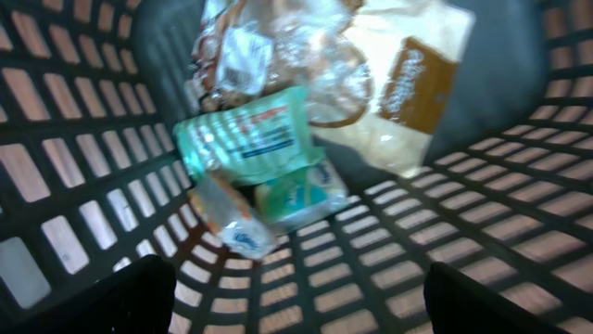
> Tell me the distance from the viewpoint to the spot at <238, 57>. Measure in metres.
0.249 metres.
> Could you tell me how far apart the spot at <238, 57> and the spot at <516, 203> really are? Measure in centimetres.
About 22.8 centimetres, straight-line.
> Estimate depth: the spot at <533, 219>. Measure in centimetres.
Roughly 17.3 centimetres.
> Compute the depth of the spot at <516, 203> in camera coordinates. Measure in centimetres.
Looks like 19.0 centimetres.
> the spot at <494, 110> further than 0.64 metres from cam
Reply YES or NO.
NO
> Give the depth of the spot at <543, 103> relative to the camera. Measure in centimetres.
About 28.4 centimetres.
